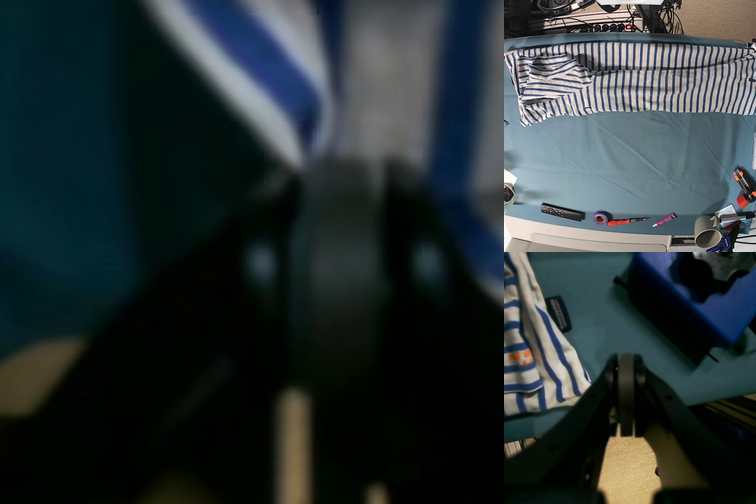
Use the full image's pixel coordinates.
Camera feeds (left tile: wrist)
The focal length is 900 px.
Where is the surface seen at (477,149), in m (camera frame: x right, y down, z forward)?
(0.035, -0.016, 0.138)

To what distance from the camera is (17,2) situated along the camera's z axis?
0.487 ft

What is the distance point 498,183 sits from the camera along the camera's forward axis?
13.9 cm

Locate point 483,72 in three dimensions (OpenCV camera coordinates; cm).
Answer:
(3.5, -2.7, 13.6)

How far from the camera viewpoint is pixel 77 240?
0.159 metres

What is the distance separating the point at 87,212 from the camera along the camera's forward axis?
15.8 centimetres

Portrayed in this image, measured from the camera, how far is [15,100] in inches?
6.01

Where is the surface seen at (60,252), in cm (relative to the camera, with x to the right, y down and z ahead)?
(-3.3, 0.0, 16.0)

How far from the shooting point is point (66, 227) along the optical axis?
0.159 metres

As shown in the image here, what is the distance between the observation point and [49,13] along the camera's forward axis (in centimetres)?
14.8

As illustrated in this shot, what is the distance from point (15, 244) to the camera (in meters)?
0.160

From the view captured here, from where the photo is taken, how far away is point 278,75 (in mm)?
132
